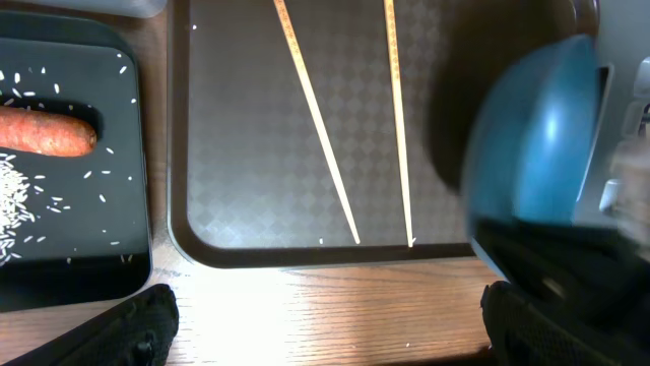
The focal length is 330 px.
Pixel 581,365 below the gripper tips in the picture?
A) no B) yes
B
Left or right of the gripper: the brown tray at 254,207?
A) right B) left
B
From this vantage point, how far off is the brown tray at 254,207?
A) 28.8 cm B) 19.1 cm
A
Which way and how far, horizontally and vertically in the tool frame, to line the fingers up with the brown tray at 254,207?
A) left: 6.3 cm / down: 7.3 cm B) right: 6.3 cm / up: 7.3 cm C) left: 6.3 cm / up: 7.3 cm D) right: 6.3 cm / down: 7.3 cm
A
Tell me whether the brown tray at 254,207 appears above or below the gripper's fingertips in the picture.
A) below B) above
B
